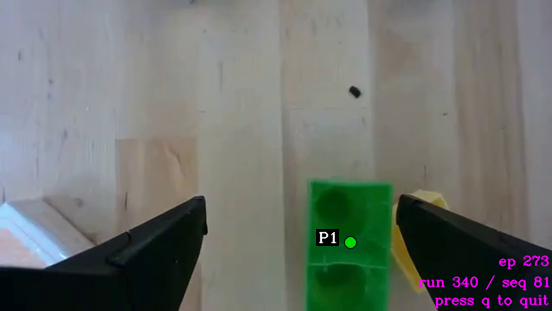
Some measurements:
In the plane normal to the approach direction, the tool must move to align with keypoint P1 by 0.7 in to the right and 0.4 in down.
